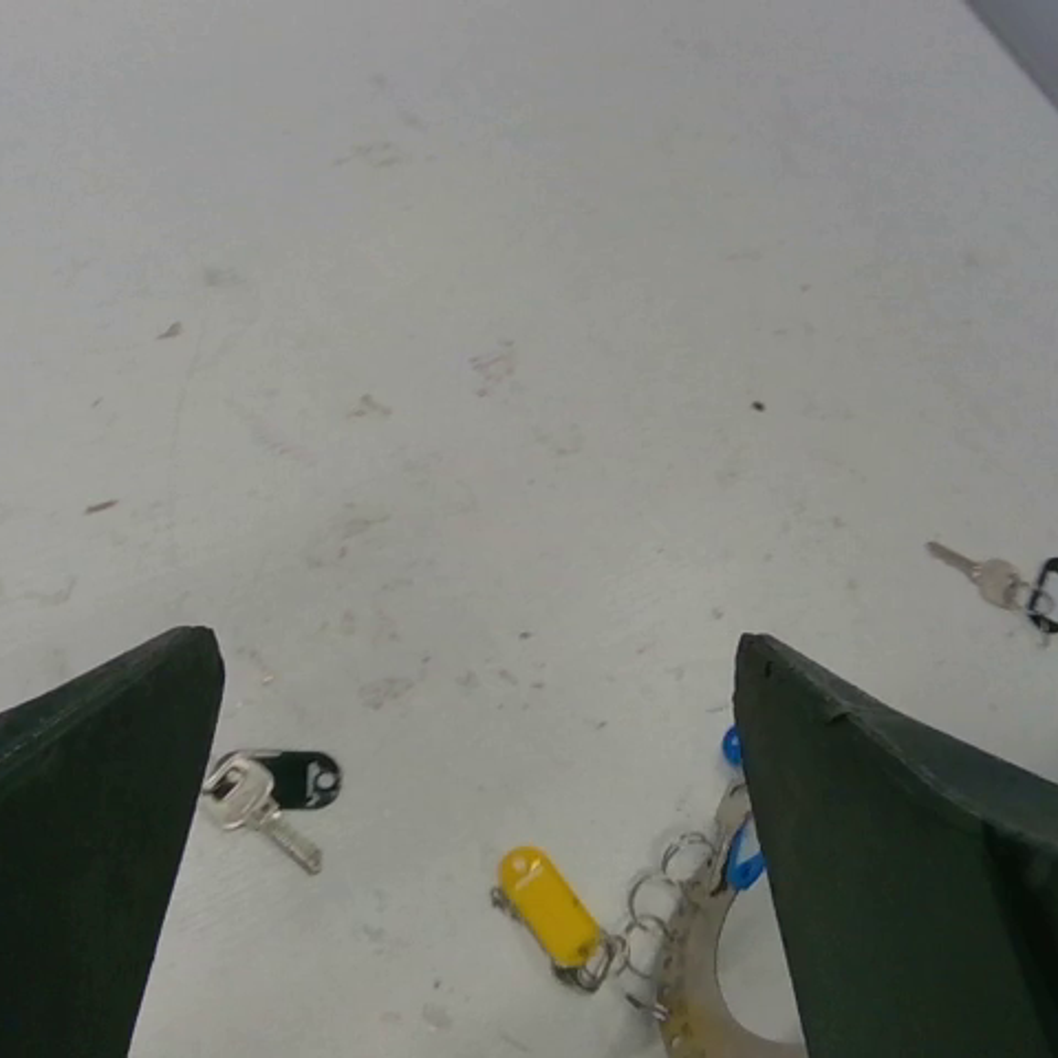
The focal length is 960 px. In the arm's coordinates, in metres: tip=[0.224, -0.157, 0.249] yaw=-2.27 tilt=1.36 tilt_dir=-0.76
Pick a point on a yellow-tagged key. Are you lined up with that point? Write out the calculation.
Yellow-tagged key: pixel (534, 891)
Where the gripper would land if it went straight down: (328, 865)
Offset right in the picture ~ 0.078 m
Offset up in the picture ~ -0.007 m
Picture right, in the arm's axes = (cos(yaw), sin(yaw)) = (cos(-2.27), sin(-2.27)) = (-0.644, -0.765)
Picture up, in the arm's axes = (-sin(yaw), cos(yaw)) = (0.765, -0.644)
Move = offset right * picture right + offset up * picture up = 0.078 * (-0.644, -0.765) + (-0.007) * (0.765, -0.644) = (-0.056, -0.055) m
Goal = tip + move = (0.224, -0.157) + (-0.056, -0.055) = (0.168, -0.212) m
Length of the move = sqrt((-0.056)**2 + (-0.055)**2) = 0.078 m
Lined up (within 0.02 m)? 0.078 >= 0.02, so no
